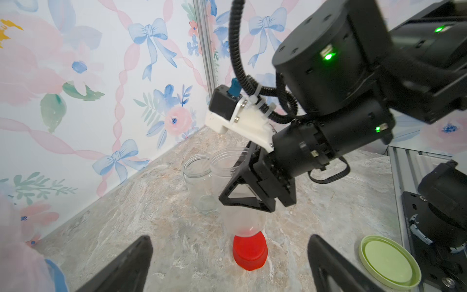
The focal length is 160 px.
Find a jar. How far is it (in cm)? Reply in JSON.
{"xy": [197, 170], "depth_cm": 37.9}
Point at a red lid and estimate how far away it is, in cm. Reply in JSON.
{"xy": [250, 247], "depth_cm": 31.6}
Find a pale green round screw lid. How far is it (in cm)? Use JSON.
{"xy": [391, 265], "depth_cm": 28.4}
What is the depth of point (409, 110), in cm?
13.0
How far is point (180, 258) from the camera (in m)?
0.341
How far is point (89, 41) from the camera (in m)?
0.434
